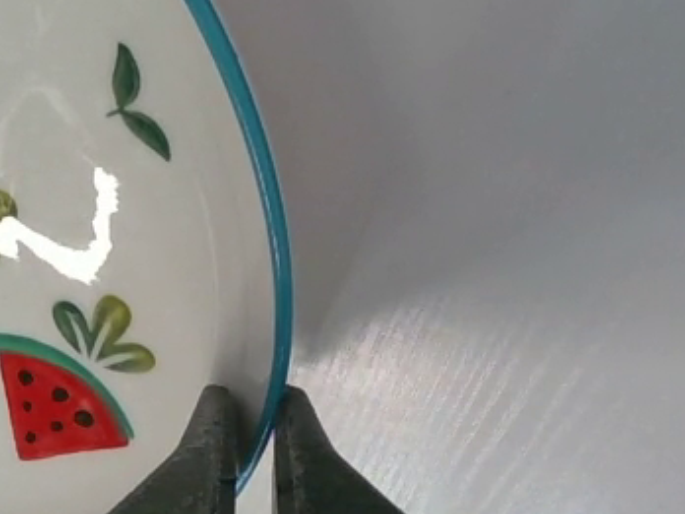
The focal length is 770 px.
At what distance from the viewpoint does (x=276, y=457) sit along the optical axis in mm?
113

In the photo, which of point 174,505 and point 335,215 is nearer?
point 174,505

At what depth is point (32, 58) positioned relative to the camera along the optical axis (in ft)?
0.376

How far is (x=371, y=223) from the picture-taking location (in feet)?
0.431

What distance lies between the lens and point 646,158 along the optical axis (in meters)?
0.121

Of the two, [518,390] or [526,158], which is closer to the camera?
[526,158]

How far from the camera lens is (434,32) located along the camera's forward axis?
0.374 feet

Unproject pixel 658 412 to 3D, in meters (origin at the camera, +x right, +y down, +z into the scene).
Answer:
(0.058, 0.029, 0.145)

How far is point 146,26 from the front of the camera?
0.367 ft

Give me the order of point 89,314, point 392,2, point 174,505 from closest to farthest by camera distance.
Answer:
point 174,505
point 392,2
point 89,314

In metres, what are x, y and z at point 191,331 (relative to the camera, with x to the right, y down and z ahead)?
(-0.027, 0.014, 0.138)

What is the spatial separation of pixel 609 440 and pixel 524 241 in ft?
0.154

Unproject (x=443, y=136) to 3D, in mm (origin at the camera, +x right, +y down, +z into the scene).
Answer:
(15, -18, 123)

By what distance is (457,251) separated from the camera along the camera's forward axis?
0.133 m

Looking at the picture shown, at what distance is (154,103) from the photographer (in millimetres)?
117

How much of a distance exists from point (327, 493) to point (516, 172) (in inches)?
2.40

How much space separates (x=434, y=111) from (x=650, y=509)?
9.5cm

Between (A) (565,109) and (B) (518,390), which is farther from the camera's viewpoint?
(B) (518,390)

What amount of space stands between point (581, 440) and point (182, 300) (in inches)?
3.19

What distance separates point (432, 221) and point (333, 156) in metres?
0.020

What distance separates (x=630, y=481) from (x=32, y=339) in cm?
12.1

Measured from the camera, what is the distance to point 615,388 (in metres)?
0.144

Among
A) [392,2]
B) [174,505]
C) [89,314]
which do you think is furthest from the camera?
[89,314]
